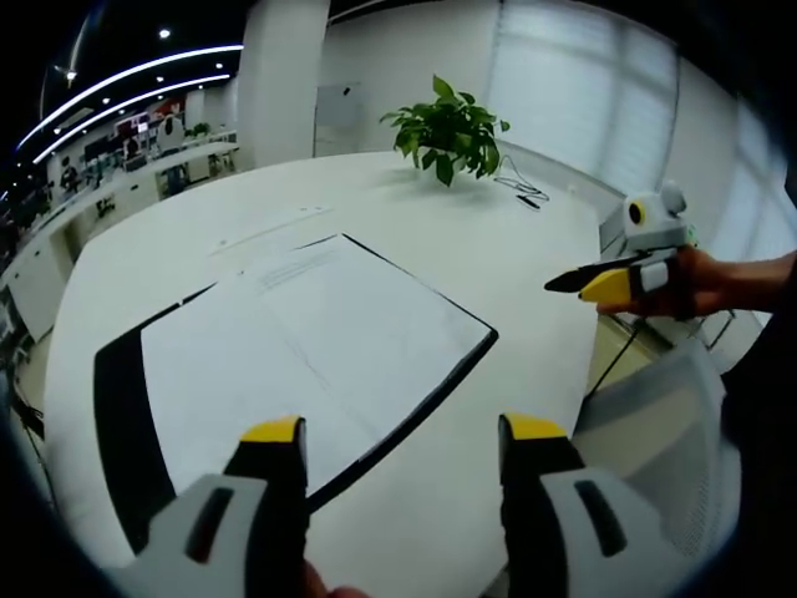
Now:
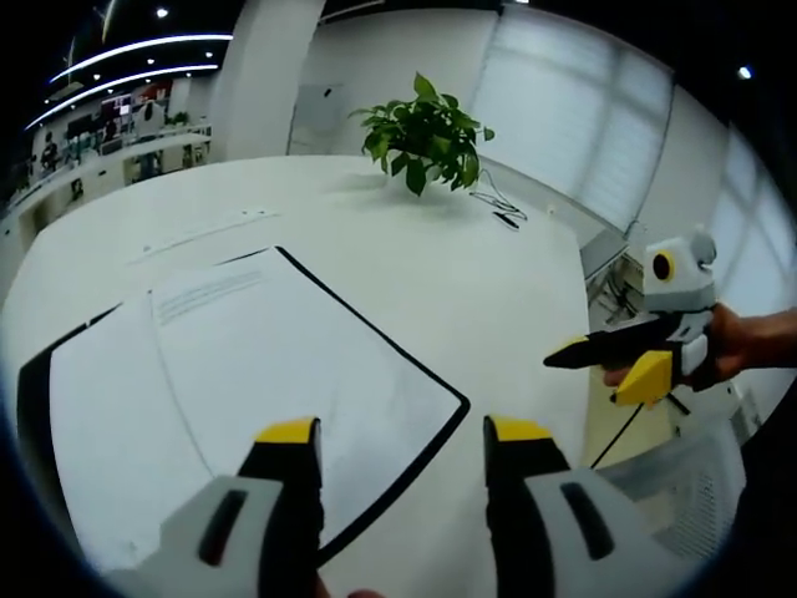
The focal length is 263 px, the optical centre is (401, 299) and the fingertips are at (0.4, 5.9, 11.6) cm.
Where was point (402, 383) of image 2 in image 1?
[450, 318]
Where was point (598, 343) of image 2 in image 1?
[586, 272]
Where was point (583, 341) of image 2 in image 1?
[574, 271]
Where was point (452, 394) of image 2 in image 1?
[484, 325]
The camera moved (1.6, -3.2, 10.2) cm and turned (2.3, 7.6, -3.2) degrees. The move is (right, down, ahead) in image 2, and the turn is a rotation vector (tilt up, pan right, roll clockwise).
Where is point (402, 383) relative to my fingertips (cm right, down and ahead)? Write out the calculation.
Same point in image 1: (450, 318)
Lens distortion: small
With the camera's turn undone = (450, 318) rotated by (-2.3, -7.6, 3.2) degrees = (413, 330)
Disparity in y = 330 - 383 = -53 px
Pixels from centre = 330 - 299 = 31 px
Depth = (focal length * move down - pixels from centre * move ahead) / disparity = (263 * (-3.2) - 31 * 10.2) / (-53) = (-841.6 - 316.2) / (-53) = -1157.8 / (-53) = 21.8 cm
Right of the camera ≈ 0.1 cm
Down from the camera ≈ 7.3 cm
Offset = (right, down, depth) - fingertips = (0.1, 7.3, 21.8) - (0.4, 5.9, 11.6) = (-0.3, 1.4, 10.2) cm
Between the fingers? no
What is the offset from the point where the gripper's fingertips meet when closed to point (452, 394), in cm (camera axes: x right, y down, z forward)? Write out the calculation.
Same point in image 1: (484, 325)
Lens distortion: small
With the camera's turn undone = (484, 325) rotated by (-2.3, -7.6, 3.2) degrees = (445, 338)
Disparity in y = 338 - 394 = -56 px
Pixels from centre = 338 - 299 = 39 px
Depth = (focal length * move down - pixels from centre * move ahead) / disparity = (263 * (-3.2) - 39 * 10.2) / (-56) = (-841.6 - 397.8) / (-56) = -1239.4 / (-56) = 22.1 cm
Right of the camera ≈ 4.5 cm
Down from the camera ≈ 8.5 cm
Offset = (right, down, depth) - fingertips = (4.5, 8.5, 22.1) - (0.4, 5.9, 11.6) = (4.1, 2.6, 10.5) cm
Between the fingers? no
